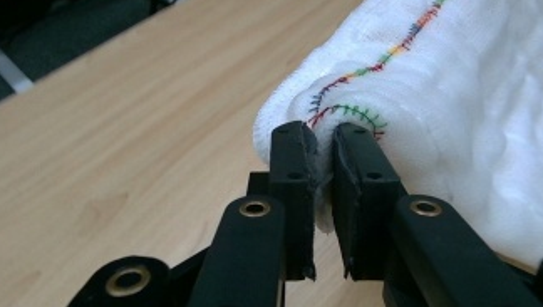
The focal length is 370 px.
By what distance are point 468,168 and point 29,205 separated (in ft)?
0.898

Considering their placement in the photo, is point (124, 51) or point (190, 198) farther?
point (124, 51)

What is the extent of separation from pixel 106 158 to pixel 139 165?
2.9 centimetres

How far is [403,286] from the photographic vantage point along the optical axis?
72 mm

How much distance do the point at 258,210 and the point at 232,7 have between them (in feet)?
1.243

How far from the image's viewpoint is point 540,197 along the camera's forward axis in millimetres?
167

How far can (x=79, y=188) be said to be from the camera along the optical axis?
10.36 inches

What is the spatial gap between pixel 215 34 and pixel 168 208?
0.678ft

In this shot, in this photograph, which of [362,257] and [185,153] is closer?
[362,257]

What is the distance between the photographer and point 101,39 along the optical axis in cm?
169.9

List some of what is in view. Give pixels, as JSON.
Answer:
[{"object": "cloth", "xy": [475, 104]}]

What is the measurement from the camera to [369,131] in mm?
94

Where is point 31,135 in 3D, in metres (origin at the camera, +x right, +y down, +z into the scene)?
(-0.195, -0.015, 0.308)

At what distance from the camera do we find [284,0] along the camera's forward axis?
0.405 m

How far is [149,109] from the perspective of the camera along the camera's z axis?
31.0 centimetres

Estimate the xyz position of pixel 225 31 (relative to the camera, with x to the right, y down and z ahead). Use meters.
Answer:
(-0.046, -0.124, 0.377)

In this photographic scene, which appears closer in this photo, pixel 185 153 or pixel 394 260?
pixel 394 260

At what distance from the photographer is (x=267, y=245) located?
0.064 m
